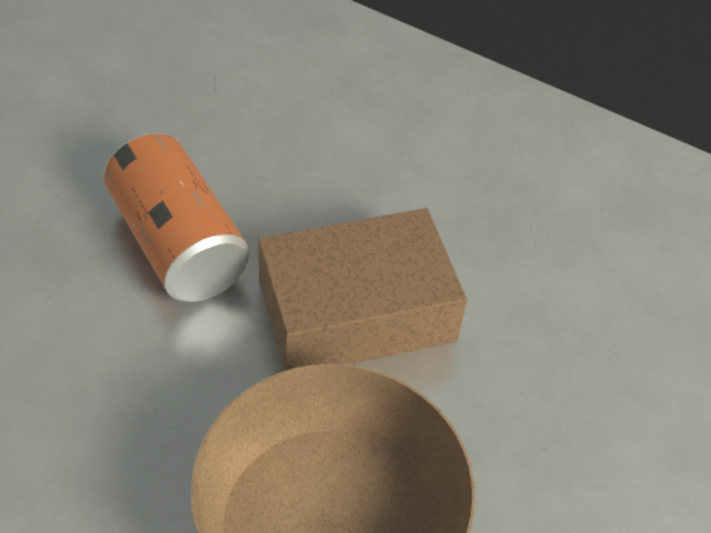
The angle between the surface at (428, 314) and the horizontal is 90 degrees.
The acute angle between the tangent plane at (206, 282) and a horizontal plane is 90 degrees.
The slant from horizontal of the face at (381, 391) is 86 degrees.
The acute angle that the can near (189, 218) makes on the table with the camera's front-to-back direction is 35 degrees.
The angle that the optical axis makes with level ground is 52 degrees.
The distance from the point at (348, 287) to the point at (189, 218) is 12 centimeters.
